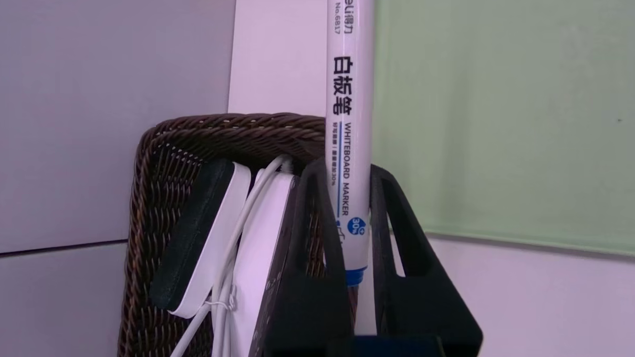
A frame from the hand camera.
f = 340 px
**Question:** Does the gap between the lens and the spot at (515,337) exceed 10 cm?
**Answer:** Yes

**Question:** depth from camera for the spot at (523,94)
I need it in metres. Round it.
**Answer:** Somewhere near 0.25 m.

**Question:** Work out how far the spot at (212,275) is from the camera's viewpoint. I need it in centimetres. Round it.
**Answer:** The depth is 26 cm.

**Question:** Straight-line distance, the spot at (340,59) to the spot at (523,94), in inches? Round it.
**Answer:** Straight line: 7 in.

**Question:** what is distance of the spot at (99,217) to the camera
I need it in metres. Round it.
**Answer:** About 0.27 m from the camera.

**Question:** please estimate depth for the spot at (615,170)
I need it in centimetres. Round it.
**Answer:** The camera is 22 cm from the spot at (615,170).

